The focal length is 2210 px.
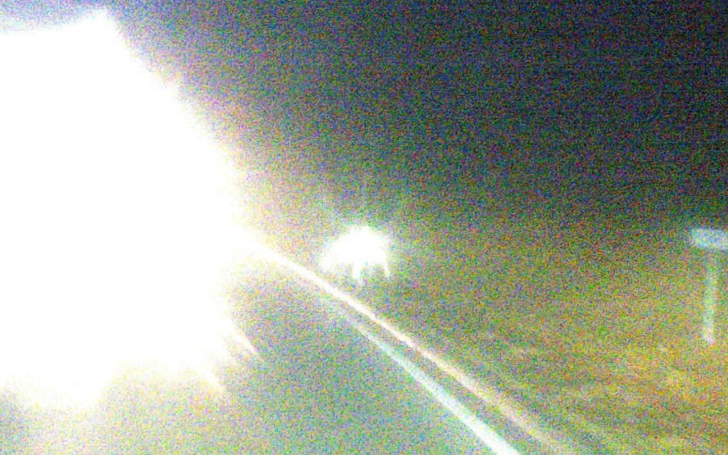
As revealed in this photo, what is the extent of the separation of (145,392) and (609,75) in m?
25.1

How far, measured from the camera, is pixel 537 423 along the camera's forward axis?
14.7 m

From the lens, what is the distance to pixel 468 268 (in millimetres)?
34810

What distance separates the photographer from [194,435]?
14.0 meters

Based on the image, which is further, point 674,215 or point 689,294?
point 674,215

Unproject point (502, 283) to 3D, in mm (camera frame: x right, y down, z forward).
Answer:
(1884, 757, 30172)

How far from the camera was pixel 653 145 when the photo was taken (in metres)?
35.1

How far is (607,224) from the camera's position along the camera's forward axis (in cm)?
2876

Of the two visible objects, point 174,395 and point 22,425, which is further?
point 174,395

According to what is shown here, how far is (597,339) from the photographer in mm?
19920

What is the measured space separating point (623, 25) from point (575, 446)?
29100mm

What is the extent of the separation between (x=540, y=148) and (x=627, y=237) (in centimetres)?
2019

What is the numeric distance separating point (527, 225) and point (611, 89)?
7444 mm

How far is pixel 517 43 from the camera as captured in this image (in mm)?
50587

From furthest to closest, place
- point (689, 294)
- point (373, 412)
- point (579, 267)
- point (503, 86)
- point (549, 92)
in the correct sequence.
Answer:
1. point (503, 86)
2. point (549, 92)
3. point (579, 267)
4. point (689, 294)
5. point (373, 412)

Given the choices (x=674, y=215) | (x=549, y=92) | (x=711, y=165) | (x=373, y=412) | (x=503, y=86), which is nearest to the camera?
(x=373, y=412)

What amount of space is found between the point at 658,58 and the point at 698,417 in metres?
22.3

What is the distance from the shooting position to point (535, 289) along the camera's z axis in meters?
27.5

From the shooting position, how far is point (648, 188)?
3089 cm

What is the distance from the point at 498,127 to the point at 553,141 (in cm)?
545

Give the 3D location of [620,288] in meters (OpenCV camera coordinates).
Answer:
(2.54, 0.60, 22.05)

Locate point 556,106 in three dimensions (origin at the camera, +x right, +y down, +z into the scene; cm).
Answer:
(399, -251, 4615)

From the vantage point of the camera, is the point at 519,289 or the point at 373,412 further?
the point at 519,289
